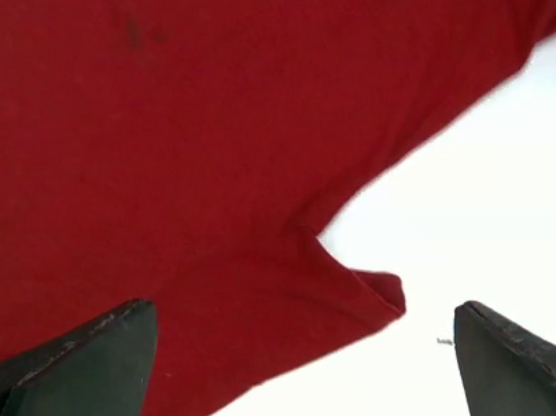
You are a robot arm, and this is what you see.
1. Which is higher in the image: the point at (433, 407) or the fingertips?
the fingertips
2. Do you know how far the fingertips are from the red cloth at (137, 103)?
18.1 cm
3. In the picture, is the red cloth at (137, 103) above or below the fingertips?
above
